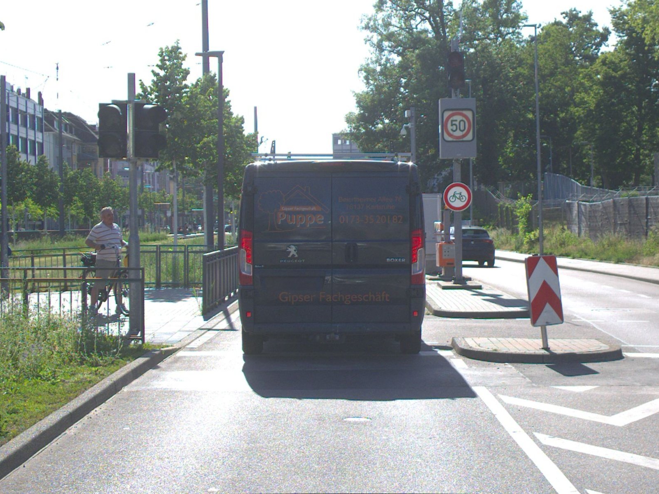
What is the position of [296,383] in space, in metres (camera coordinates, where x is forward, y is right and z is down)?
(13.20, -0.31, 1.27)

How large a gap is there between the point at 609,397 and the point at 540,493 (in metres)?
4.47

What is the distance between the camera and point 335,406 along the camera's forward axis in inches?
460

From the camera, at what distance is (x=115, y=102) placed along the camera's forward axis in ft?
62.4

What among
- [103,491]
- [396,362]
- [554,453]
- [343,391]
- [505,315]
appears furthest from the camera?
[505,315]

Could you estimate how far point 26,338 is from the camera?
569 inches

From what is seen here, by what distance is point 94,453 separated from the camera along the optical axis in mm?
9209

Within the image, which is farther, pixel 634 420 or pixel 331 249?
pixel 331 249

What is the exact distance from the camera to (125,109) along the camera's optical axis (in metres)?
19.0

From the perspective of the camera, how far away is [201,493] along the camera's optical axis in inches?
308

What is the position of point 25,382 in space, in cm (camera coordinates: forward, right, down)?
(1249, -268, 119)

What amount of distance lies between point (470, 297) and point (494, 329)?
6.10 metres

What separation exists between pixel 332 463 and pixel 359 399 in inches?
128

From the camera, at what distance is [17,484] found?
26.4 feet

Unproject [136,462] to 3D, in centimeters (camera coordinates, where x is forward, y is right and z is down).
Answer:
(881, -120, 134)

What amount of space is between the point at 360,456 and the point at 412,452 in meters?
0.39

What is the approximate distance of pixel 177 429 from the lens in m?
10.3

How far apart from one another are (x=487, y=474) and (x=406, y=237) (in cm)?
622

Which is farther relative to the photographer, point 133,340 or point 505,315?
point 505,315

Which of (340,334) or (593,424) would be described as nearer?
(593,424)

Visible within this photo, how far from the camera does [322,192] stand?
48.1ft

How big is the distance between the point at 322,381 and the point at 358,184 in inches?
92.1

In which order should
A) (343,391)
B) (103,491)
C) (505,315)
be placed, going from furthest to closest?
1. (505,315)
2. (343,391)
3. (103,491)
